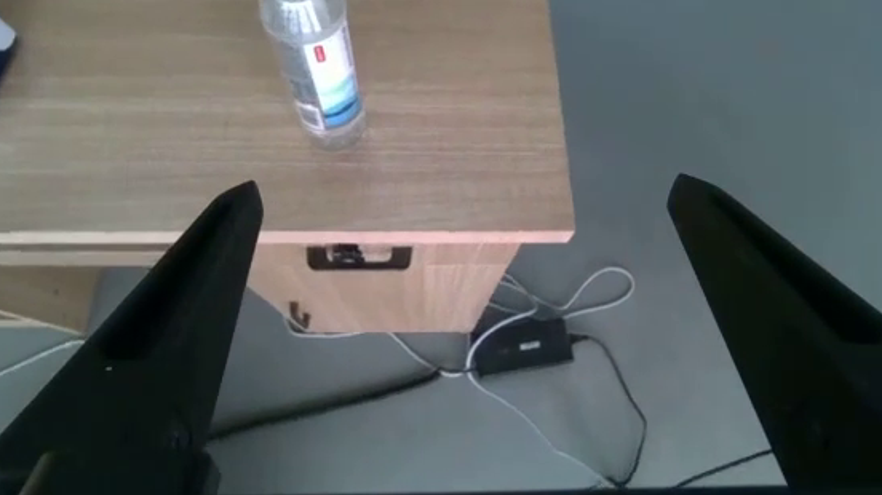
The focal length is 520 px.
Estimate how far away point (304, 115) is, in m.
0.436
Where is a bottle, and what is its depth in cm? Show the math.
Location: (304, 21)
Edges: (275, 47), (348, 35)
Apparent size = sqrt((348 - 275)^2 + (47 - 35)^2) = 74 px
True size: about 5.0 cm
Distance from the camera = focal length * true size / apparent size = 520 * 5.0 / 74 = 35.1 cm
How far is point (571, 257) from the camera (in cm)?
125.6
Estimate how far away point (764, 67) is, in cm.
144.0
